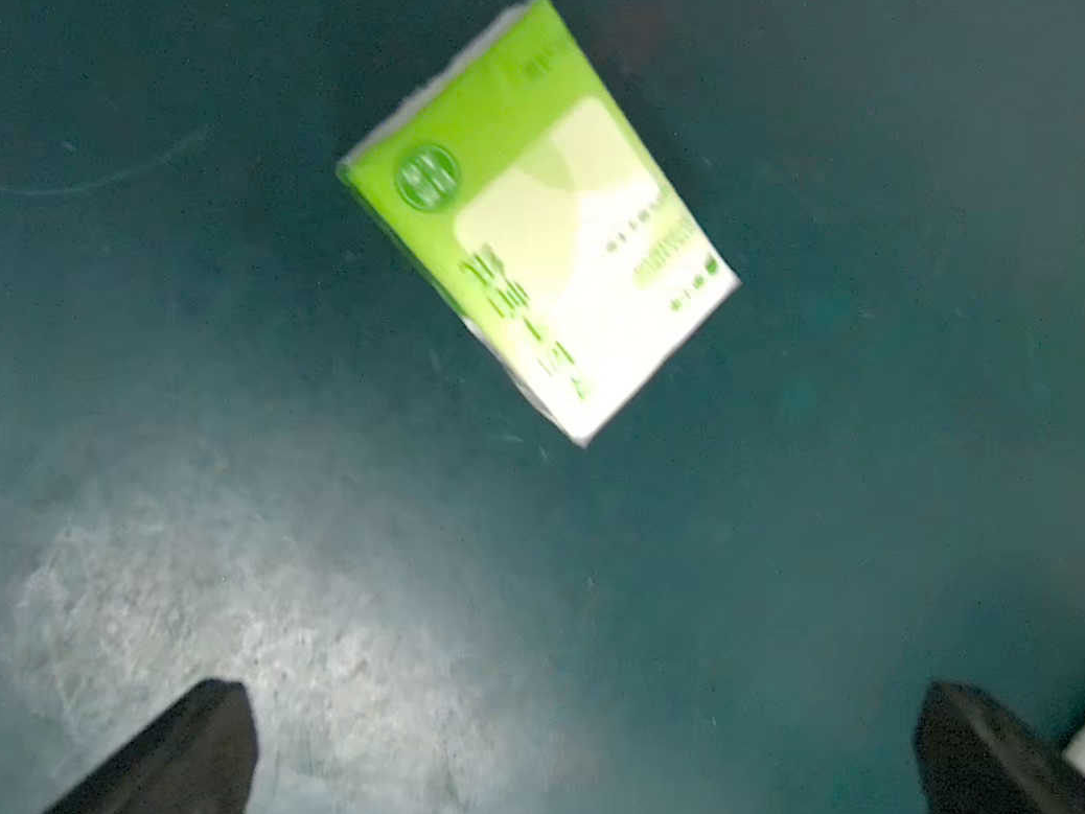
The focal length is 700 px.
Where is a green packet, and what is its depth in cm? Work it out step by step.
Pixel: (511, 181)
Endpoints: (436, 78), (670, 353)
Size in pixels = sqrt((670 - 436)^2 + (353 - 78)^2) = 361 px
Physical size ≈ 7.2 cm
Depth = focal length * physical size / size in pixels = 700 * 7.2 / 361 = 14.0 cm
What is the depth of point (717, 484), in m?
0.200
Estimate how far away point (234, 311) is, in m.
0.151
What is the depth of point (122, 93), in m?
0.137
